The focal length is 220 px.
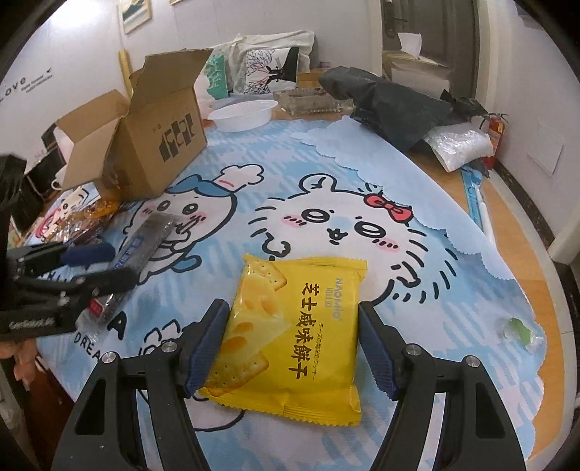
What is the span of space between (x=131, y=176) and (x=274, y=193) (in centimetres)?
18.3

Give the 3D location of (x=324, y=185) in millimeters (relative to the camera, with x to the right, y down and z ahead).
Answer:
(37, -64, 223)

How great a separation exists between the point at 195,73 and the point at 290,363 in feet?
1.182

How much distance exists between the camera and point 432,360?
0.204ft

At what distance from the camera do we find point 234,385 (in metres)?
0.092

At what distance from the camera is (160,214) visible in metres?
0.202

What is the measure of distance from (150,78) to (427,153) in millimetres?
347

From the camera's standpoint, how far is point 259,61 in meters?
1.130

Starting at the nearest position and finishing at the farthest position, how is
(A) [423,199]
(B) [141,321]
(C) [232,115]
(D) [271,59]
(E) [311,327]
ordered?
(E) [311,327], (B) [141,321], (A) [423,199], (C) [232,115], (D) [271,59]

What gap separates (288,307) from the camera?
0.367 feet

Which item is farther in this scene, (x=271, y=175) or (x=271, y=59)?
(x=271, y=59)

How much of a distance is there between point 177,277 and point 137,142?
0.540ft

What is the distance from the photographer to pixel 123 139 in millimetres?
173

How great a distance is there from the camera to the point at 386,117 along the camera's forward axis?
9.48 inches

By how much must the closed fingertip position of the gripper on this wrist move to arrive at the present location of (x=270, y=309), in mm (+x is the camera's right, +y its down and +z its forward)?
(-10, -5, -18)

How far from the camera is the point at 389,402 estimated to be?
0.090 m

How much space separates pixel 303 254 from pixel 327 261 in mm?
29

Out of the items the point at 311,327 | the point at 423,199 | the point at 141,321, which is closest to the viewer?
the point at 311,327

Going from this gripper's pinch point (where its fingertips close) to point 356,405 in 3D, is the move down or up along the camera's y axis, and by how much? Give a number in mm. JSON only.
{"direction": "down", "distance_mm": 37}

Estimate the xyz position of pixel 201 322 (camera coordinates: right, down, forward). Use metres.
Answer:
(-0.039, 0.033, 0.090)

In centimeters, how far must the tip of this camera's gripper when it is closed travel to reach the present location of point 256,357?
4.0

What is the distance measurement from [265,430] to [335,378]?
4.8 centimetres

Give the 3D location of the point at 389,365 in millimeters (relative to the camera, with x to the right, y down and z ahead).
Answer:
(36, 43, 67)

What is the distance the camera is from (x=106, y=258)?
0.168 m

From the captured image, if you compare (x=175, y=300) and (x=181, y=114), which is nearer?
(x=175, y=300)

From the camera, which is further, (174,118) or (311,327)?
(174,118)

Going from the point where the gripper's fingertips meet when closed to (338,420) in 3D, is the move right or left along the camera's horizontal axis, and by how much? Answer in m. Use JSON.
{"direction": "right", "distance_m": 0.023}
